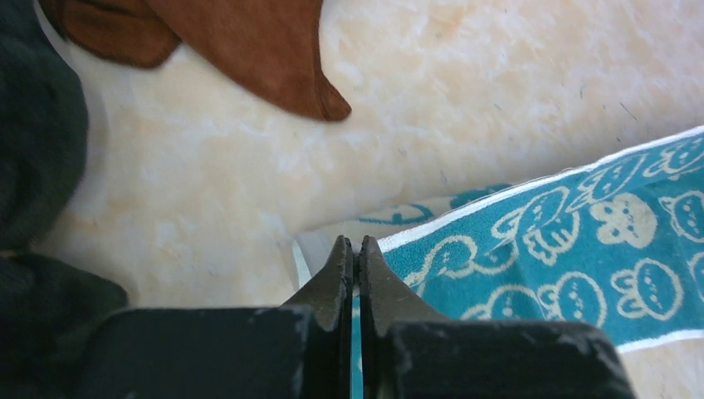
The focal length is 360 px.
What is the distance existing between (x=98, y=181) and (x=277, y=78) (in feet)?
0.443

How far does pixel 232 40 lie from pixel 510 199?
0.696 feet

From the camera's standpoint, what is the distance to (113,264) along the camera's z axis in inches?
8.32

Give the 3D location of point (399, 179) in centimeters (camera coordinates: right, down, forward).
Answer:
(3.2, -1.5, 27.3)

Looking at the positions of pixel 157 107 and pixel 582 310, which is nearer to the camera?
pixel 157 107

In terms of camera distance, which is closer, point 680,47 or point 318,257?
point 318,257

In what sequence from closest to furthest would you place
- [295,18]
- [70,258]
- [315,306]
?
[315,306] < [70,258] < [295,18]

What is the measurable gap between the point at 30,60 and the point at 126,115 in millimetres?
68

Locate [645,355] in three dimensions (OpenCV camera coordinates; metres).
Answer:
(0.233, 0.126, 0.287)

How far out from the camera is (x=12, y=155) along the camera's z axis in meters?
0.151

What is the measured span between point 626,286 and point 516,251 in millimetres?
110

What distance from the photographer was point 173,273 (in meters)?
0.218

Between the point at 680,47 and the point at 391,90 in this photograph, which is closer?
the point at 391,90

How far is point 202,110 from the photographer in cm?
24.9

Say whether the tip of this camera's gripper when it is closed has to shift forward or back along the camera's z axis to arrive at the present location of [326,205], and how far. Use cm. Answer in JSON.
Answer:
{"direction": "forward", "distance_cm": 10.4}

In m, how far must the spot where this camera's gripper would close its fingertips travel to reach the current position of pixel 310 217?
0.105

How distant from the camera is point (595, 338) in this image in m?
0.032

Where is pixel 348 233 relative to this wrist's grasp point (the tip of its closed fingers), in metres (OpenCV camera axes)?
(-0.007, 0.005, 0.101)

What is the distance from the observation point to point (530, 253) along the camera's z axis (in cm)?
28.0

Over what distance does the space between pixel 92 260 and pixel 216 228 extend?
0.232 ft

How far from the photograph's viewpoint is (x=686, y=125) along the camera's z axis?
37.1cm

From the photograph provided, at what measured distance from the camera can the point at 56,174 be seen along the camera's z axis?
0.559ft

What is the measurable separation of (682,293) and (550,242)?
0.136 meters

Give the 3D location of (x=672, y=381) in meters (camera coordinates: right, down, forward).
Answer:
(0.254, 0.147, 0.287)

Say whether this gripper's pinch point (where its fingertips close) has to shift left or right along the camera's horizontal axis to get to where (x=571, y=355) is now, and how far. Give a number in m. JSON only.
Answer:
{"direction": "right", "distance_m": 0.019}

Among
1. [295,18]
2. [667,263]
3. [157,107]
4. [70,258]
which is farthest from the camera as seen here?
[667,263]

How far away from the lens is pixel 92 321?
170mm
